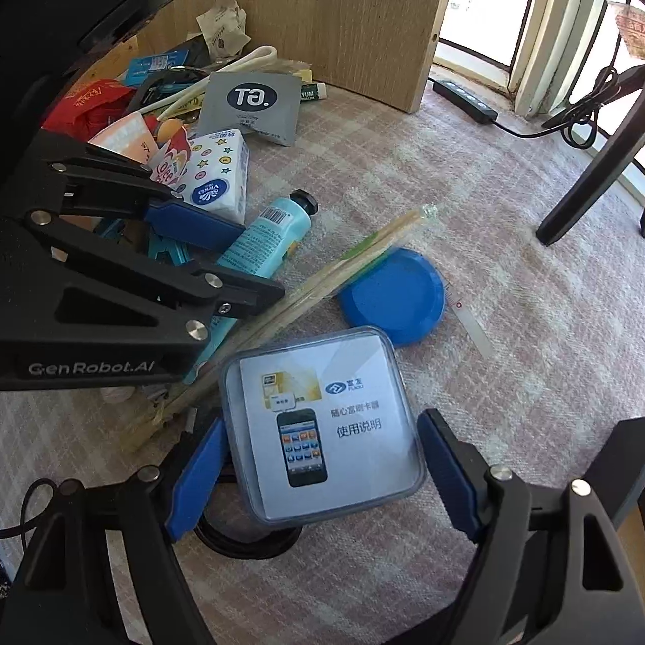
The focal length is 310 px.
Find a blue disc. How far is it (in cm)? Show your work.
Location: (398, 296)
Opposite edges: (372, 269), (422, 338)
Size in pixels = sqrt((422 - 372)^2 + (338 - 269)^2) = 85 px
Real size ≈ 3.9 cm
Depth = focal length * real size / size in pixels = 310 * 3.9 / 85 = 14.2 cm
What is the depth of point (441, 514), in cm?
11.6
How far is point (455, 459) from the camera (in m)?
0.079
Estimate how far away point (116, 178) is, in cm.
9.5
